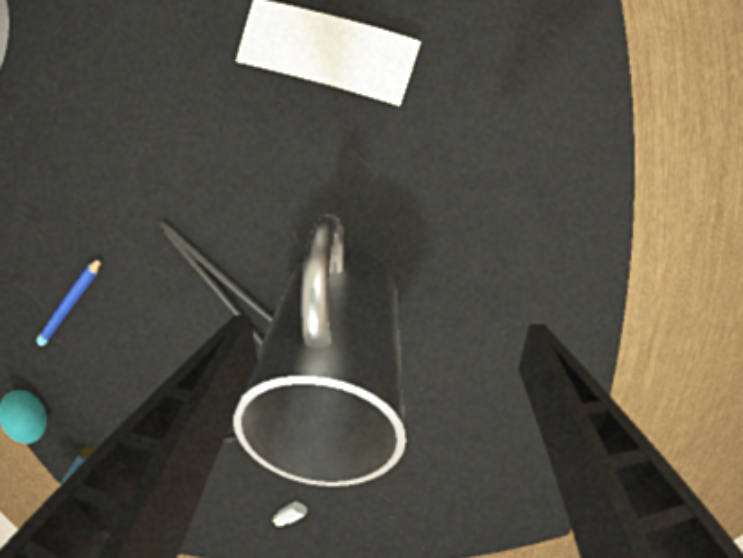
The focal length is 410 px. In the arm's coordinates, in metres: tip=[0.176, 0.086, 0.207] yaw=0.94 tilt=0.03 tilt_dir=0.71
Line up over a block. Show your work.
Block: at (328, 49)
Where the gripper would land: (385, 191)
Offset right in the picture ≈ -0.027 m
Offset up in the picture ≈ 0.074 m
Picture right, in the arm's axes = (cos(yaw), sin(yaw)) = (cos(0.94), sin(0.94)) = (0.590, 0.808)
Picture up, in the arm's axes = (-sin(yaw), cos(yaw)) = (-0.808, 0.590)
Move = offset right × picture right + offset up × picture up = -0.027 × (0.590, 0.808) + 0.074 × (-0.808, 0.590) = (-0.076, 0.022) m
Goal = tip + move = (0.176, 0.086) + (-0.076, 0.022) = (0.100, 0.108) m
Distance to move = √((-0.076)² + 0.022²) = 0.079 m
Lined up to begin with (within 0.02 m)? 0.079 ≥ 0.02, so no
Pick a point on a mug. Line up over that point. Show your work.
Mug: at (348, 359)
Where the gripper would land: (385, 191)
Offset right in the picture ≈ -0.013 m
Offset up in the picture ≈ -0.035 m
Picture right, in the arm's axes = (cos(yaw), sin(yaw)) = (cos(0.94), sin(0.94)) = (0.590, 0.808)
Picture up, in the arm's axes = (-sin(yaw), cos(yaw)) = (-0.808, 0.590)
Move = offset right × picture right + offset up × picture up = -0.013 × (0.590, 0.808) + (-0.035) × (-0.808, 0.590) = (0.021, -0.031) m
Goal = tip + move = (0.176, 0.086) + (0.021, -0.031) = (0.197, 0.055) m
Distance to move = √(0.021² + (-0.031)²) = 0.037 m
Lined up to begin with (within 0.02 m)? 0.037 ≥ 0.02, so no
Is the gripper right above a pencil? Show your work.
Pencil: at (69, 301)
Where the gripper would land: (385, 191)
Offset right in the picture ≈ -0.236 m
Offset up in the picture ≈ -0.081 m
Picture right, in the arm's axes = (cos(yaw), sin(yaw)) = (cos(0.94), sin(0.94)) = (0.590, 0.808)
Picture up, in the arm's axes = (-sin(yaw), cos(yaw)) = (-0.808, 0.590)
Move = offset right × picture right + offset up × picture up = -0.236 × (0.590, 0.808) + (-0.081) × (-0.808, 0.590) = (-0.074, -0.238) m
Goal = tip + move = (0.176, 0.086) + (-0.074, -0.238) = (0.102, -0.152) m
Distance to move = √((-0.074)² + (-0.238)²) = 0.249 m
Lined up (within 0.02 m)? 0.249 ≥ 0.02, so no
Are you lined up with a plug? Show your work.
Plug: at (290, 513)
Where the gripper would land: (385, 191)
Offset right in the picture ≈ -0.084 m
Offset up in the picture ≈ -0.312 m
Picture right, in the arm's axes = (cos(yaw), sin(yaw)) = (cos(0.94), sin(0.94)) = (0.590, 0.808)
Picture up, in the arm's axes = (-sin(yaw), cos(yaw)) = (-0.808, 0.590)
Move = offset right × picture right + offset up × picture up = -0.084 × (0.590, 0.808) + (-0.312) × (-0.808, 0.590) = (0.203, -0.252) m
Goal = tip + move = (0.176, 0.086) + (0.203, -0.252) = (0.379, -0.166) m
Distance to move = √(0.203² + (-0.252)²) = 0.324 m
Lined up (within 0.02 m)? 0.324 ≥ 0.02, so no
